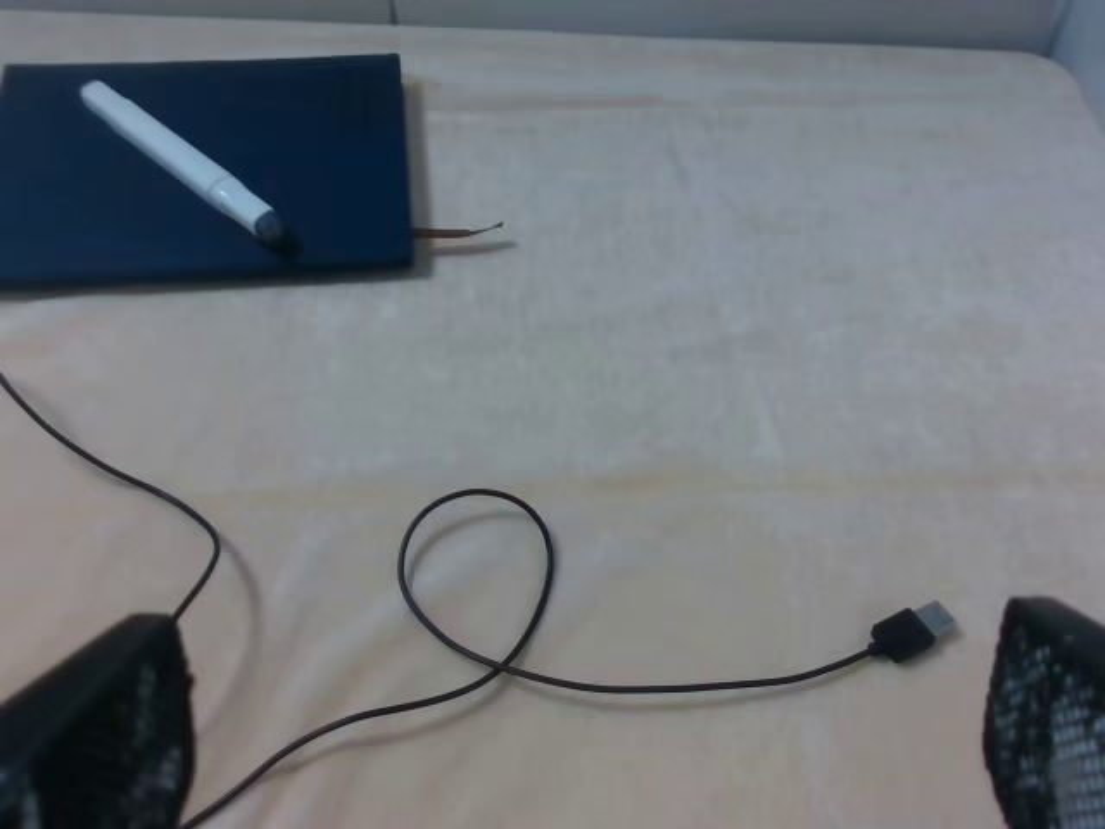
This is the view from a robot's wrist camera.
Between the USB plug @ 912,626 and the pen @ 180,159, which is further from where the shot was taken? the pen
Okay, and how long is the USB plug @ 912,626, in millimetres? around 33 mm
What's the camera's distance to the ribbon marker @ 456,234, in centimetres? around 52.4 cm
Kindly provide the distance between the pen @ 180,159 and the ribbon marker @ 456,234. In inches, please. around 5.3 in
